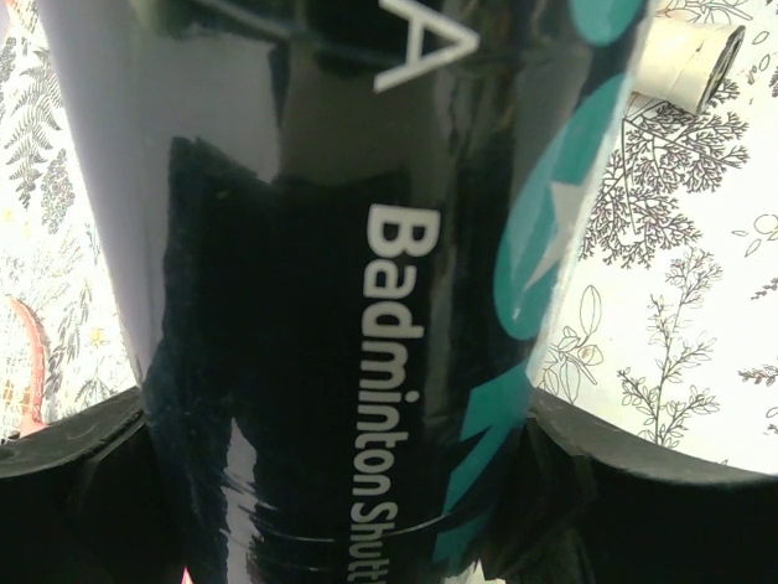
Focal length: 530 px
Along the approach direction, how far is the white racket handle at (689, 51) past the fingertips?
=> 4.3 inches
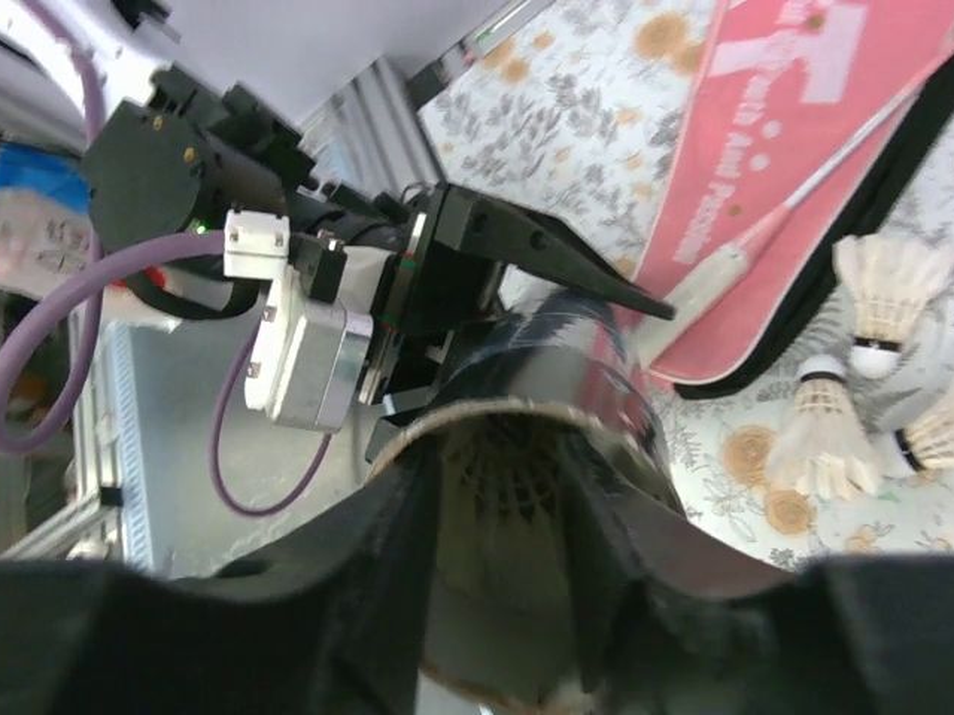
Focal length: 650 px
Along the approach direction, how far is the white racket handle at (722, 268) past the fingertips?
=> 9.5 inches
